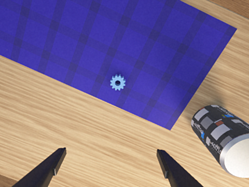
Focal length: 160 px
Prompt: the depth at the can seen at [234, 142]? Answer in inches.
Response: 8.9in

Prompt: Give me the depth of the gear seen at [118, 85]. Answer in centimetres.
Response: 30.0cm

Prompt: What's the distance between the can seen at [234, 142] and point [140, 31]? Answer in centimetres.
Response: 21.8cm

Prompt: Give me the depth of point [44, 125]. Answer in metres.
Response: 0.340m

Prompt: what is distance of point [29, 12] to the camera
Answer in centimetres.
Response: 26.9cm

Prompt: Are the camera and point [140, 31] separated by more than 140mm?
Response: yes

